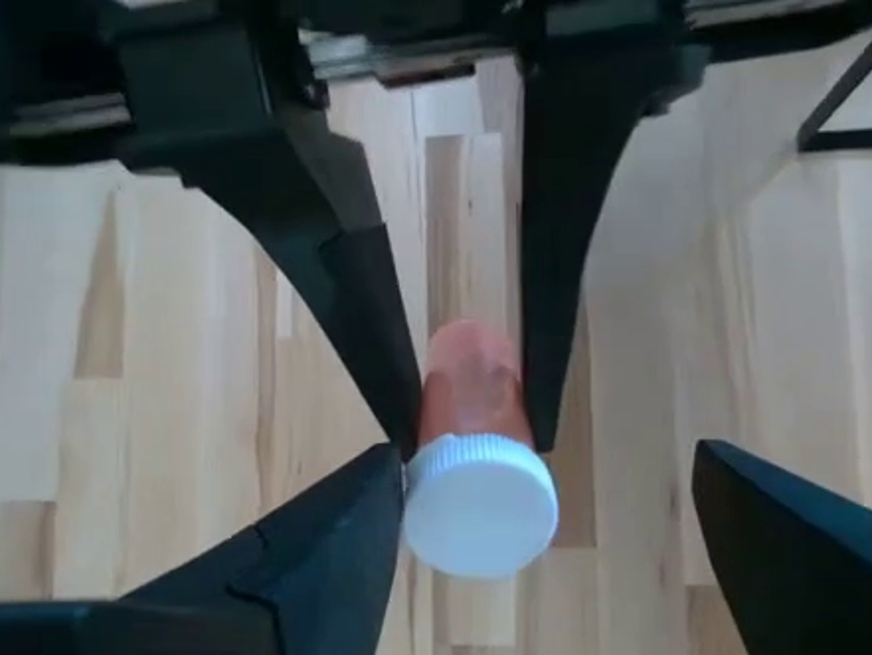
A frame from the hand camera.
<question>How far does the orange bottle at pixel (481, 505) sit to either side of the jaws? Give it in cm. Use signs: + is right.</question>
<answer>-1.3</answer>
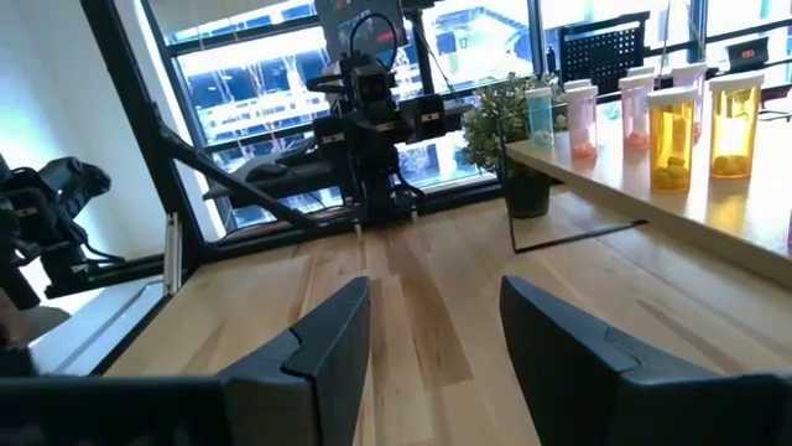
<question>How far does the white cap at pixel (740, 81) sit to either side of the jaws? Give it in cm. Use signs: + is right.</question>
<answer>18.8</answer>
